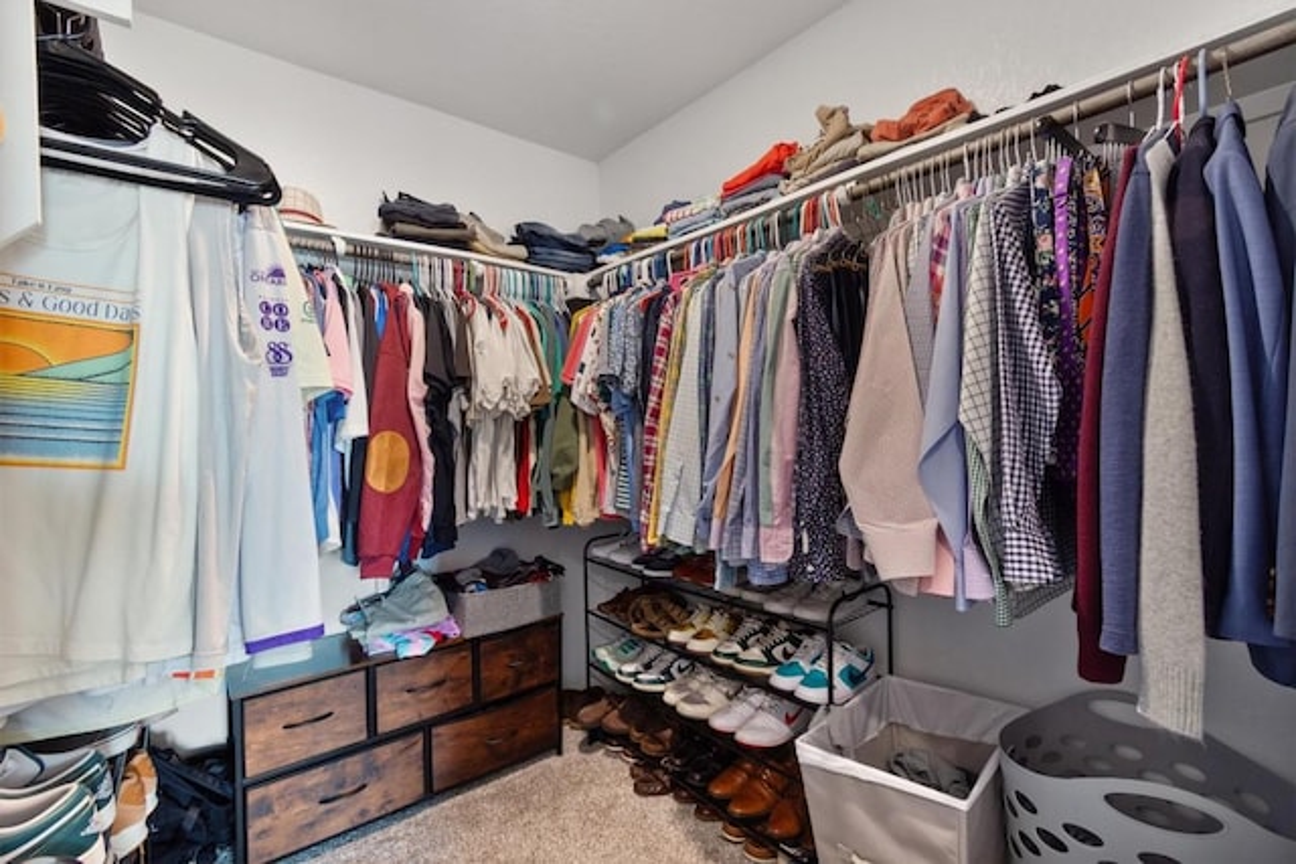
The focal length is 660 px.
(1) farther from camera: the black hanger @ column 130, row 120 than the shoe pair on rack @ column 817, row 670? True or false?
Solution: false
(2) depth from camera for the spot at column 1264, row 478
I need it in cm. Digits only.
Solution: 80.6
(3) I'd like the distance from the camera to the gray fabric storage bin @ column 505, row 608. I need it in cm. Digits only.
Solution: 206.7
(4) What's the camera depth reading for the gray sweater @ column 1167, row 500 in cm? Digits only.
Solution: 83.3
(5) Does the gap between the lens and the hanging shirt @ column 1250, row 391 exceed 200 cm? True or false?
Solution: false
